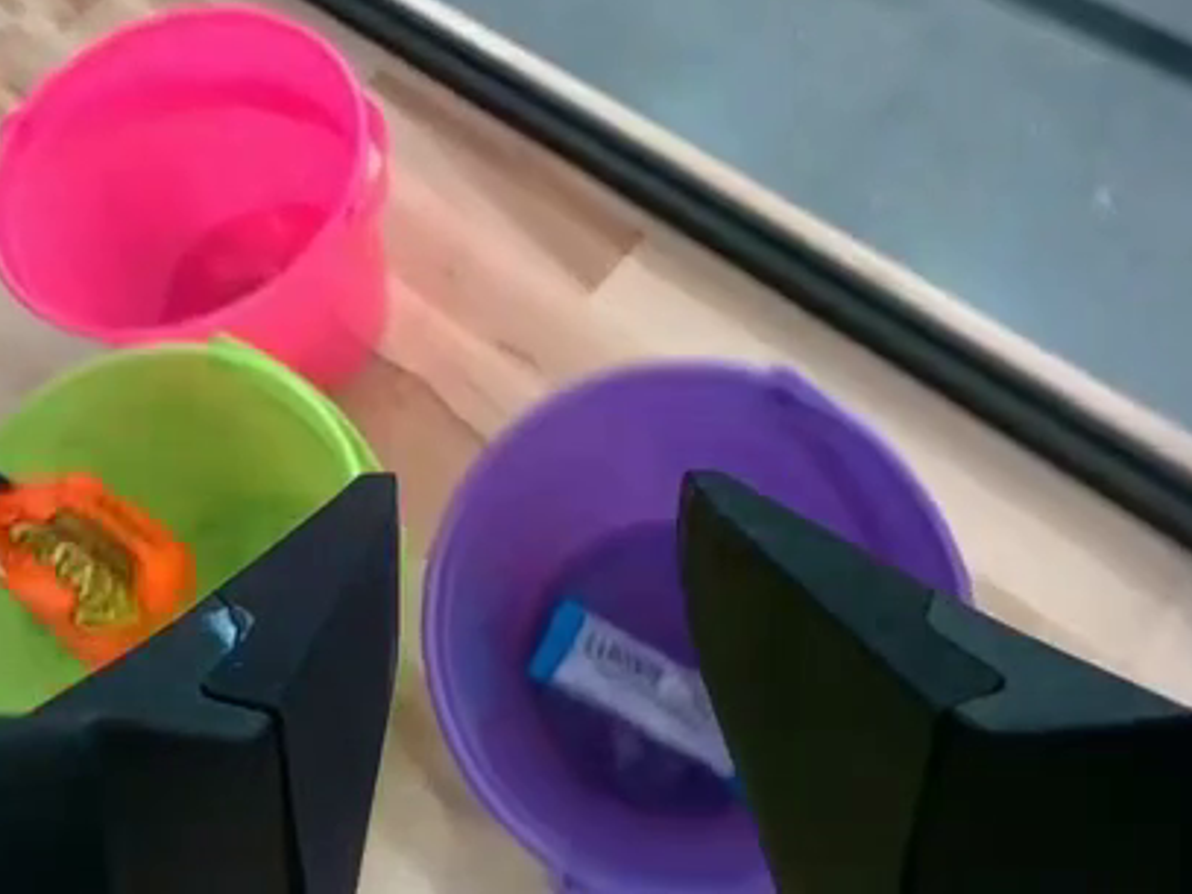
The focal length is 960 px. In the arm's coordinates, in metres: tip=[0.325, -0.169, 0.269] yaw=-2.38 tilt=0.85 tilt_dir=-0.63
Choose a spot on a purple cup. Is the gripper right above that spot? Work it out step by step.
Purple cup: pixel (610, 470)
Going straight down, the gripper lands at: (641, 743)
Gap right in the image ≈ -0.003 m
Gap up in the image ≈ 0.086 m
Image right, in the arm's axes = (cos(yaw), sin(yaw)) = (cos(-2.38), sin(-2.38)) = (-0.724, -0.690)
Image up, in the arm's axes = (-sin(yaw), cos(yaw)) = (0.690, -0.724)
Move = gap right · image right + gap up · image up = -0.003 · (-0.724, -0.690) + 0.086 · (0.690, -0.724) = (0.062, -0.060) m
Goal = tip + move = (0.325, -0.169) + (0.062, -0.060) = (0.387, -0.229) m
Length of the move = √(0.062² + (-0.060)²) = 0.086 m
Lined up (within 0.02 m)? 0.086 ≥ 0.02, so no
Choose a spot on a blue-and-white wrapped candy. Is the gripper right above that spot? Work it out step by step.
Blue-and-white wrapped candy: pixel (622, 666)
Going straight down, the gripper lands at: (641, 743)
Gap right in the image ≈ -0.005 m
Gap up in the image ≈ 0.025 m
Image right, in the arm's axes = (cos(yaw), sin(yaw)) = (cos(-2.38), sin(-2.38)) = (-0.724, -0.690)
Image up, in the arm's axes = (-sin(yaw), cos(yaw)) = (0.690, -0.724)
Move = gap right · image right + gap up · image up = -0.005 · (-0.724, -0.690) + 0.025 · (0.690, -0.724) = (0.021, -0.015) m
Goal = tip + move = (0.325, -0.169) + (0.021, -0.015) = (0.346, -0.184) m
Length of the move = √(0.021² + (-0.015)²) = 0.026 m
Lined up (within 0.02 m)? 0.026 ≥ 0.02, so no
